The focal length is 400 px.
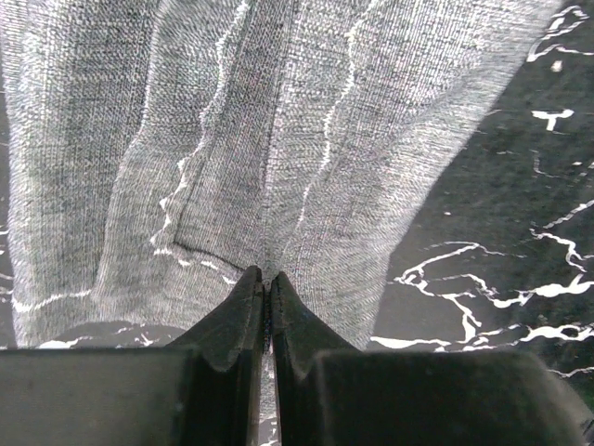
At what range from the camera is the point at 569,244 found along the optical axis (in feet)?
0.670

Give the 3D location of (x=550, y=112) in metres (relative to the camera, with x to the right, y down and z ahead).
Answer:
(0.101, -0.044, 0.165)

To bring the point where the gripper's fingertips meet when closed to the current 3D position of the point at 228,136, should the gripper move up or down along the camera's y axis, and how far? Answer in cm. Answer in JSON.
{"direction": "up", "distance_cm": 5.0}

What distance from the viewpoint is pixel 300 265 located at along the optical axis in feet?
0.553

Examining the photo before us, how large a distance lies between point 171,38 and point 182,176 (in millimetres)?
49

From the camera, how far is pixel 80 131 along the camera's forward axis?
13.4 cm

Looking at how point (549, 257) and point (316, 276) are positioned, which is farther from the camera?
point (549, 257)

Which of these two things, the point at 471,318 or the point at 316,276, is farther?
the point at 471,318

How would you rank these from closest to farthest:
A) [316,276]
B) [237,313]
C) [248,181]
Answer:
[237,313], [248,181], [316,276]

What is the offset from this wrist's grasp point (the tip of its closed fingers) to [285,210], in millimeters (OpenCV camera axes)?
(7, -24, 7)

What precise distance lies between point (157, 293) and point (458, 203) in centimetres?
14.0

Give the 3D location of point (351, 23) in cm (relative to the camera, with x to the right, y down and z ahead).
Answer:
(1.7, -6.1, 12.5)

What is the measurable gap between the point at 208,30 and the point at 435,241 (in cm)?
13.2

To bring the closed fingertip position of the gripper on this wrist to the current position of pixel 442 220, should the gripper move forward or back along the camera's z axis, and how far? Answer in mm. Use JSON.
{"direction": "forward", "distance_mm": 36}

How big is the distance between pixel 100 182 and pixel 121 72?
0.140ft

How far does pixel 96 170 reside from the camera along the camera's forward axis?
14.3 centimetres

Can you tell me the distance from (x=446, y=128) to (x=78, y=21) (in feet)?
0.417

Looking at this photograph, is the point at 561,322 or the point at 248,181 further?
the point at 561,322

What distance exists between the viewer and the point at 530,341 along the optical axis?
0.240m

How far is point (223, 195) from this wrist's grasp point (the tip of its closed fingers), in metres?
0.035

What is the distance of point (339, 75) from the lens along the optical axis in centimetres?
13.2

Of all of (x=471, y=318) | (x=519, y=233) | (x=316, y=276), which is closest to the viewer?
(x=316, y=276)

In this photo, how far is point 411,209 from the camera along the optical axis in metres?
0.168

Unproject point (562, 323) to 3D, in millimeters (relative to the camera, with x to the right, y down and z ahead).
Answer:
(152, 58, 236)

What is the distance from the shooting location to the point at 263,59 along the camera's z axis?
5.05 inches

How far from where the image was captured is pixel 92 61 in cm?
12.3

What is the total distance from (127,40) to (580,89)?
168 mm
